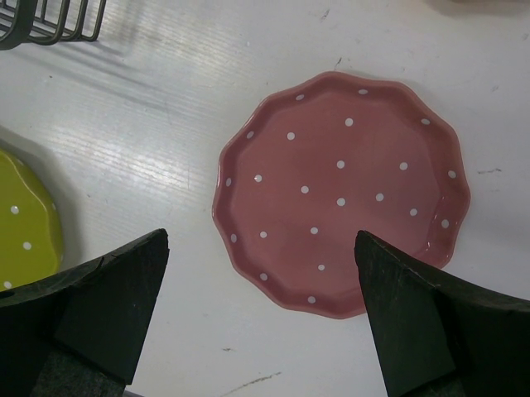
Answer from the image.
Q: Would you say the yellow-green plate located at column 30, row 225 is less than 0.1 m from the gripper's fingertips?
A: No
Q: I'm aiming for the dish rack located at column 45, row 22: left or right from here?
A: Left
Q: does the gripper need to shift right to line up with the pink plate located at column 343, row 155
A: Yes
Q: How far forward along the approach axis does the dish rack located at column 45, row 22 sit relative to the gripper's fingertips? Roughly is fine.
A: Approx. 0.18 m
